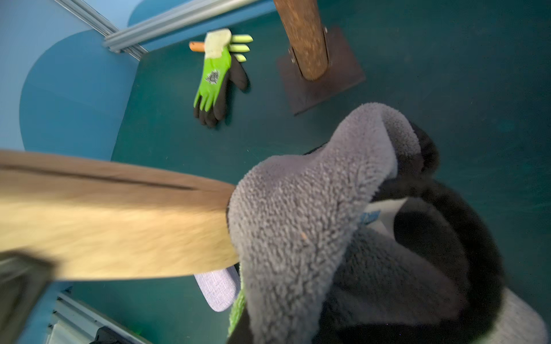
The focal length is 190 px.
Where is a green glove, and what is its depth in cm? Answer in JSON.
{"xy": [222, 69], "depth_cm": 48.4}
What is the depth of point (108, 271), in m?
0.09
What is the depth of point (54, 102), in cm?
55.2
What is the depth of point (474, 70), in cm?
28.9
